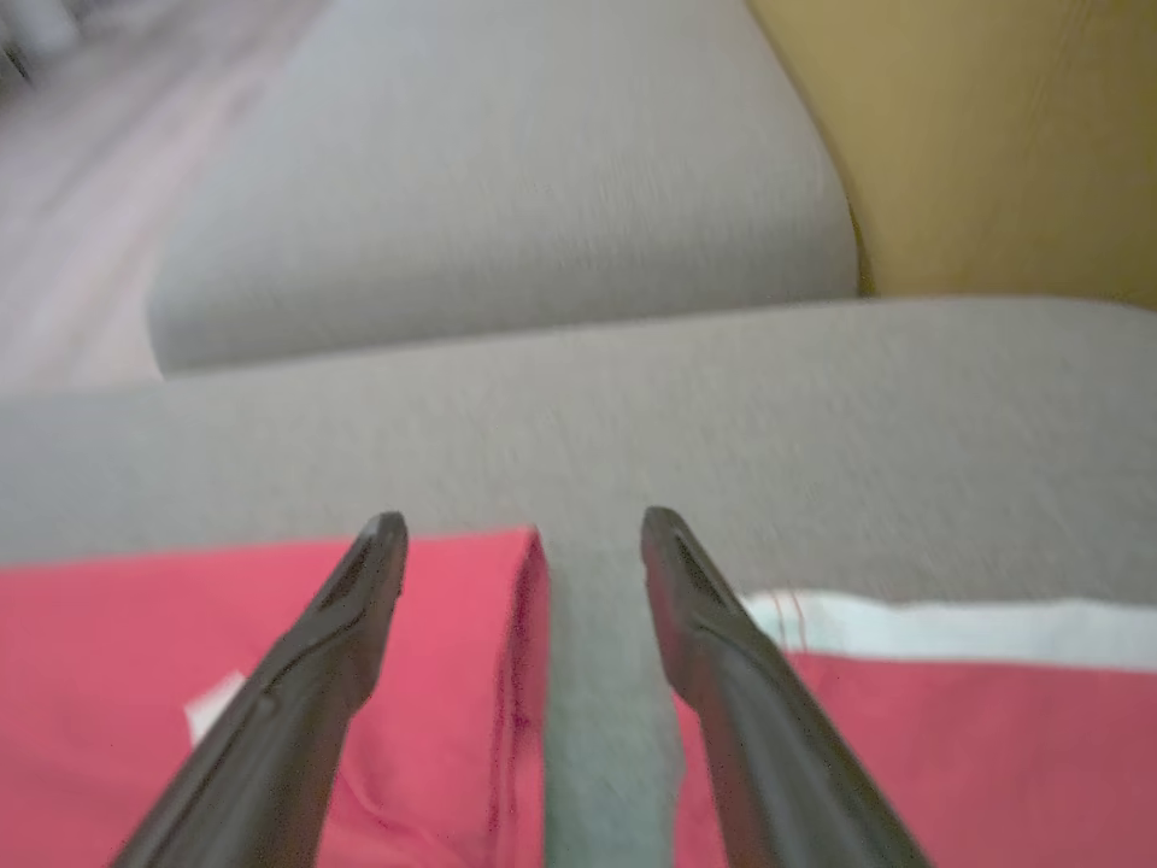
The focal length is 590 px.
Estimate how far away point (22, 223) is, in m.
1.392
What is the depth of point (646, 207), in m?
0.390
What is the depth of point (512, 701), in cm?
16.1
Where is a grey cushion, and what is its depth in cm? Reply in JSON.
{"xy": [533, 164], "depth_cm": 42.3}
